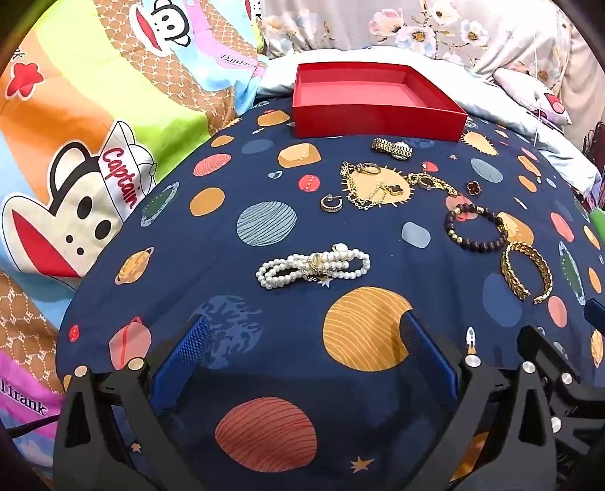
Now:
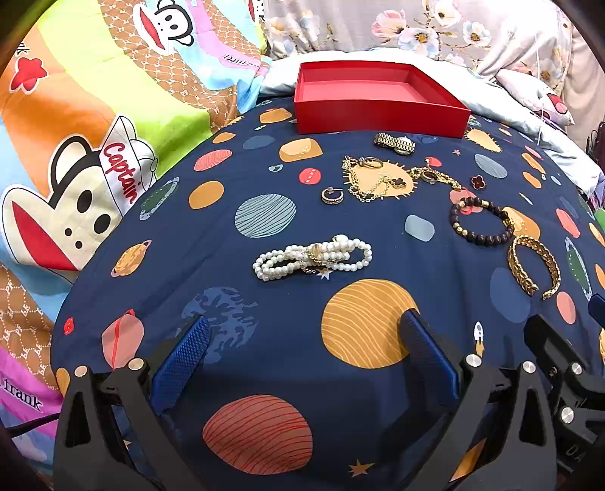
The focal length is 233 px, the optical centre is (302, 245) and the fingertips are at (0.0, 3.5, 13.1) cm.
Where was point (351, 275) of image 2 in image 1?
[350, 283]
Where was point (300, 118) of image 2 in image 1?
[298, 122]
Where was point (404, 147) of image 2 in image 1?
[401, 152]
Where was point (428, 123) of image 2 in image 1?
[426, 127]
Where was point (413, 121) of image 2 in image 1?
[411, 125]
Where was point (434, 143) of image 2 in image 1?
[431, 147]
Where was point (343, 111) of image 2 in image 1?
[341, 115]
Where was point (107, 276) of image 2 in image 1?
[111, 283]
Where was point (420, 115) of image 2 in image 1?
[417, 119]
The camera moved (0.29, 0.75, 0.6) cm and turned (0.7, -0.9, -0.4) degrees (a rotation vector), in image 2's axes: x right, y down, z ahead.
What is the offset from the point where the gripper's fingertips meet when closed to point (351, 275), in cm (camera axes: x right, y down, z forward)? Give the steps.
In image 1: (350, 283)
Lens distortion: too large to triangulate
Depth by eye ≈ 13.3 cm
Right of the camera = (x − centre x) × depth ÷ focal length = (351 − 302) × 13.3 ÷ 233 = 2.8 cm
Down from the camera = (y − centre y) × depth ÷ focal length = (275 − 245) × 13.3 ÷ 233 = 1.7 cm
From the fingertips = (right, down, depth) − fingertips = (2.8, 1.7, 13.3) − (0.0, 3.5, 13.1) = (2.8, -1.8, 0.2) cm
Between the fingers? maybe
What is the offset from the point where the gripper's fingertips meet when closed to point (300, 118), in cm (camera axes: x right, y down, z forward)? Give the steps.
In image 1: (298, 122)
Lens distortion: too large to triangulate
Depth by eye ≈ 25.8 cm
Right of the camera ≈ -0.3 cm
Down from the camera ≈ -15.8 cm
From the fingertips = (right, down, depth) − fingertips = (-0.3, -15.8, 25.8) − (0.0, 3.5, 13.1) = (-0.3, -19.3, 12.7) cm
Between the fingers? no
